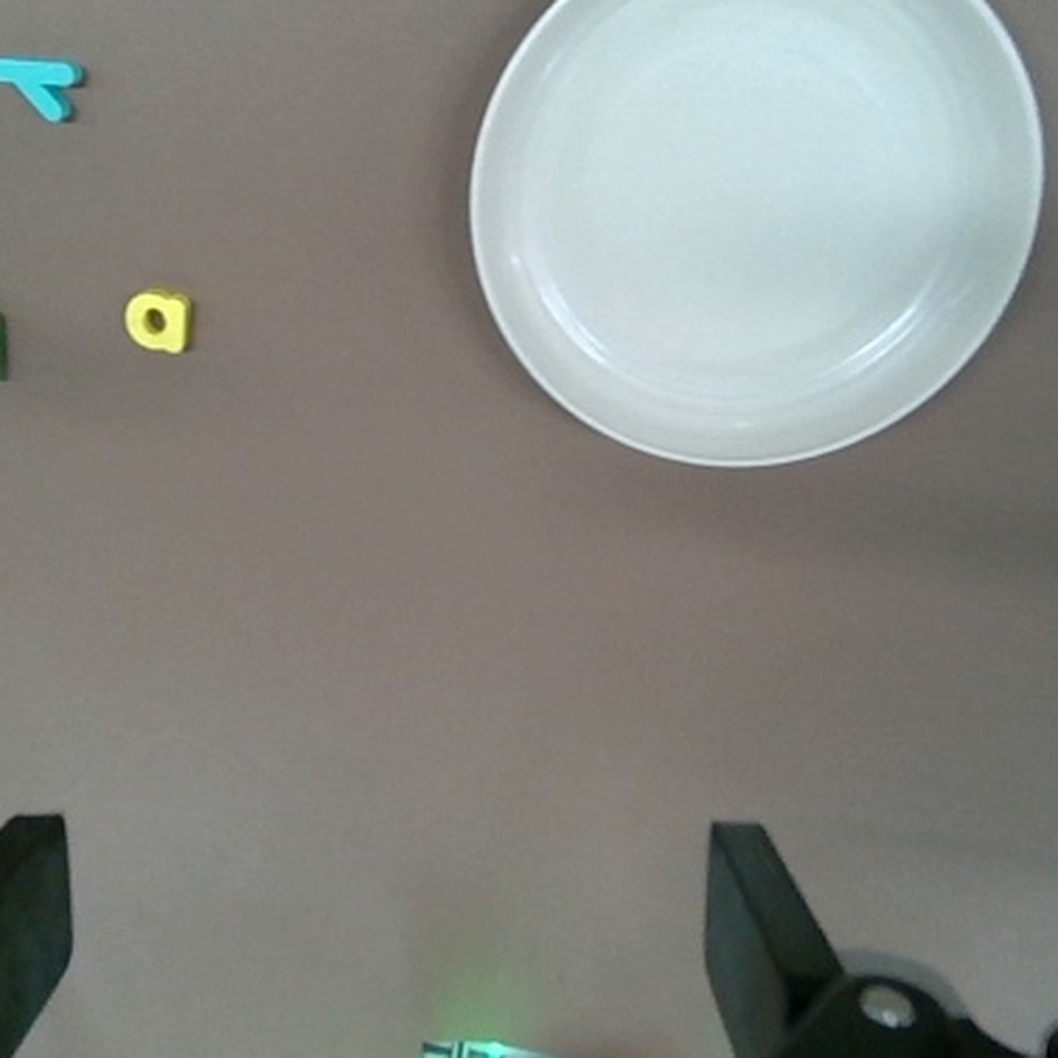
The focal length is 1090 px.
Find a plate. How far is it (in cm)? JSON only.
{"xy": [759, 178], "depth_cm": 40.0}
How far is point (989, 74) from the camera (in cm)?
36.1
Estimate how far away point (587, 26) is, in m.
0.38
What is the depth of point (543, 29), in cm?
36.8
